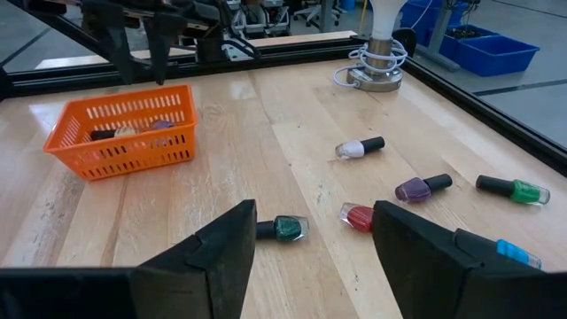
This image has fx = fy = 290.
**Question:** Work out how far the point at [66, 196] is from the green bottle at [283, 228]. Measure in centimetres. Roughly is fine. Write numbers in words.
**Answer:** Twenty-four centimetres.

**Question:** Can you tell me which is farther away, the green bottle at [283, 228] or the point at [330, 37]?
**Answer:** The point at [330, 37].

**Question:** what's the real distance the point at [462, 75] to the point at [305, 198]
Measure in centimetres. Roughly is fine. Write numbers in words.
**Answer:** Two hundred seventy-nine centimetres.

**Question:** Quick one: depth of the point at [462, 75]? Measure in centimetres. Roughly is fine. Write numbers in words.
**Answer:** Two hundred forty-nine centimetres.

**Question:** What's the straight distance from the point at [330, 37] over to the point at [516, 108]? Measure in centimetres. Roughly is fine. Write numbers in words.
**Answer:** Two hundred nine centimetres.

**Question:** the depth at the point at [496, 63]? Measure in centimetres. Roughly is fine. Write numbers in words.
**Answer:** Two hundred forty-one centimetres.

